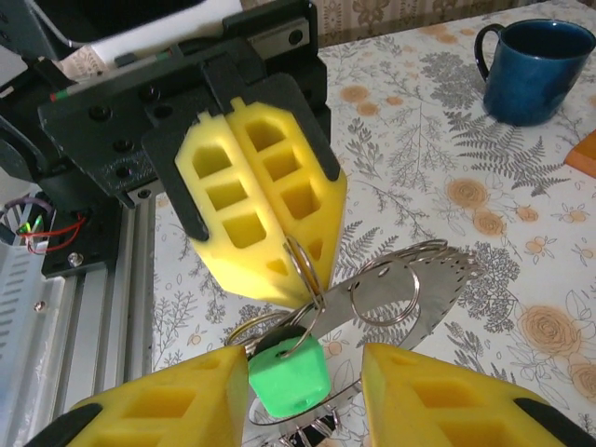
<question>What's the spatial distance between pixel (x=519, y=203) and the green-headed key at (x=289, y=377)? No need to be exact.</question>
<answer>The vector from pixel (x=519, y=203) to the green-headed key at (x=289, y=377) has a length of 339 millimeters.</answer>
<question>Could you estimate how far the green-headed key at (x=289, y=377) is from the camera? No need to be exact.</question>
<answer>The green-headed key at (x=289, y=377) sits 103 millimeters from the camera.</answer>
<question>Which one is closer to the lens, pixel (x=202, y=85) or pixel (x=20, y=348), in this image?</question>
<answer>Between pixel (x=202, y=85) and pixel (x=20, y=348), the one closer to the camera is pixel (x=202, y=85).</answer>
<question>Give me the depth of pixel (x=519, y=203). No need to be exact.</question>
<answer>The estimated depth of pixel (x=519, y=203) from the camera is 355 millimeters.</answer>
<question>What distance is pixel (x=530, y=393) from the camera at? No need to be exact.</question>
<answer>Pixel (x=530, y=393) is at a depth of 65 millimeters.</answer>
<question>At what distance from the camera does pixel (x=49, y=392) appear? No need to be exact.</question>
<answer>Judging by eye, pixel (x=49, y=392) is 284 millimeters from the camera.</answer>
